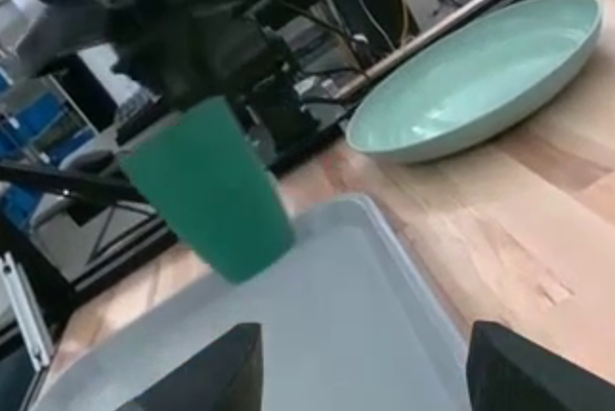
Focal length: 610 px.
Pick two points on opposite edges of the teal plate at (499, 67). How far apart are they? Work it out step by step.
Real size ≈ 24.5 cm
Edges: (354, 148), (601, 15)
Size in the image = √((601 - 354)² + (148 - 15)²) = 281 px
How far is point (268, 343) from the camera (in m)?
0.464
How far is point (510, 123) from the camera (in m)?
0.493
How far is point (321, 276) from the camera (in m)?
0.495
